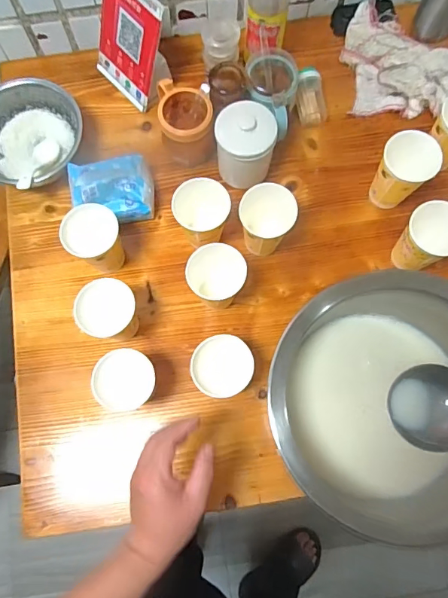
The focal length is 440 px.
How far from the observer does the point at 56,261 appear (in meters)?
0.698

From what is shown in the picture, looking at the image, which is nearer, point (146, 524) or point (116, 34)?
point (146, 524)

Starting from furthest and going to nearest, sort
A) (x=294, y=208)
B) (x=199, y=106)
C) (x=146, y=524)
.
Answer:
(x=199, y=106), (x=294, y=208), (x=146, y=524)

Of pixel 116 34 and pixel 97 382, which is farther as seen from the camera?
pixel 116 34

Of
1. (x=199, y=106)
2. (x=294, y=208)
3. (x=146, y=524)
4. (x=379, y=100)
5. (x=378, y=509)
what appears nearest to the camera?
(x=146, y=524)

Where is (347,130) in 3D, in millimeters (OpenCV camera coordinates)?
(201, -274, 751)

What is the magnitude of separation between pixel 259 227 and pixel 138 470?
34.4 cm

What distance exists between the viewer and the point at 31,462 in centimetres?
62.0

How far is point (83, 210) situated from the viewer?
596mm

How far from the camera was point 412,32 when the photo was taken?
0.802m

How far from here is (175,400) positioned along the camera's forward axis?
0.641 meters

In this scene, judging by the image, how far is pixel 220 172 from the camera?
2.357 ft

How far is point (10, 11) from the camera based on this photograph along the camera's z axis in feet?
2.374

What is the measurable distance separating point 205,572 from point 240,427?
2.551 feet

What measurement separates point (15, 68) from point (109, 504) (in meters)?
0.764

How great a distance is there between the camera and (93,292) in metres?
0.561

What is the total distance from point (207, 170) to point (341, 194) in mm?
222

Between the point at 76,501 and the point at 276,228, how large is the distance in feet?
1.536

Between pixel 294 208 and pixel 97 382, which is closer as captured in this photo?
pixel 97 382

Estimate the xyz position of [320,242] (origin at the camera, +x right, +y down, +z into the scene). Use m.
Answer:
(0.151, -0.087, 0.713)

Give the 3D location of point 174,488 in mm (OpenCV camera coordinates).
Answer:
(-49, 184, 419)

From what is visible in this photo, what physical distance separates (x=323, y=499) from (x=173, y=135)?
1.763 ft

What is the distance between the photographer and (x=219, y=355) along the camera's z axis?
0.550m
